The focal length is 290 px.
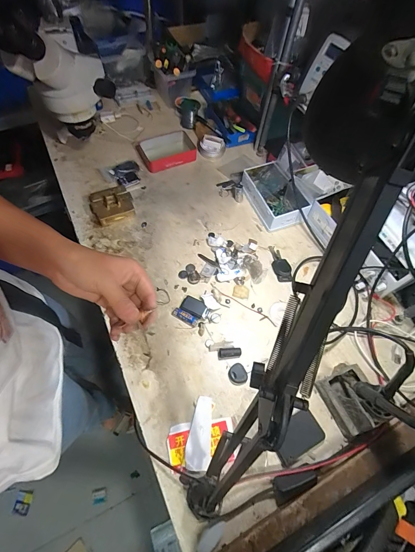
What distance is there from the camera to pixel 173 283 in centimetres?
58.1

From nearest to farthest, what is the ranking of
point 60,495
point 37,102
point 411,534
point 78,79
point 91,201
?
point 411,534
point 78,79
point 91,201
point 37,102
point 60,495

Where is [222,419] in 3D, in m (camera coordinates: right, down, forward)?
(0.024, 0.232, 0.471)

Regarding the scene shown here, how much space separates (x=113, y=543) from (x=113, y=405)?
0.409 m

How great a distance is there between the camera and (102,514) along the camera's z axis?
0.980 meters

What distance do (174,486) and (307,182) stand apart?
2.101 ft

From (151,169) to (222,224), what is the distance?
236 mm

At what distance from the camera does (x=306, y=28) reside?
0.601m

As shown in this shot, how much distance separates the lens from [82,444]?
1070 millimetres

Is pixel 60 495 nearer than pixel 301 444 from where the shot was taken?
No

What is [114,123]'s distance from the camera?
78.6 centimetres

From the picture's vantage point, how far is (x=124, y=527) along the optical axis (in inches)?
38.13

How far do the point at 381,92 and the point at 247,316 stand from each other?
17.66 inches

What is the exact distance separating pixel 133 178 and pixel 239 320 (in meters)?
0.419

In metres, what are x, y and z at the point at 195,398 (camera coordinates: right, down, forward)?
(-0.020, 0.201, 0.481)

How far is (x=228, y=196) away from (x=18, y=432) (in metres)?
0.585

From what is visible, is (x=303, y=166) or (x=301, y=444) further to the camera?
(x=303, y=166)

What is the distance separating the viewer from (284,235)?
2.145 ft

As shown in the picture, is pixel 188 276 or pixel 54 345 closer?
pixel 54 345

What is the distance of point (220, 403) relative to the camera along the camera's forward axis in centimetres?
48.2

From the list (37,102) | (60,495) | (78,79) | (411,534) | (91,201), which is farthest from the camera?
(60,495)

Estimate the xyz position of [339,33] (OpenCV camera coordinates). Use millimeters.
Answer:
(218, -401, 466)

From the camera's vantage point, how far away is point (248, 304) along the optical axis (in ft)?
1.860
